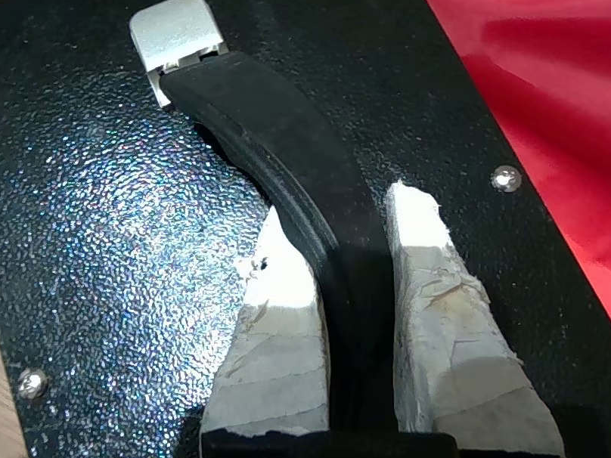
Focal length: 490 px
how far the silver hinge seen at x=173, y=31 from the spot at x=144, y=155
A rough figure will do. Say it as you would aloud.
forty-three millimetres
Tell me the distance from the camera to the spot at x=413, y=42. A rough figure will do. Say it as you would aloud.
one hundred sixty-eight millimetres
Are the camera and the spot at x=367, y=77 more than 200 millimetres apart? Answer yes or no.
no
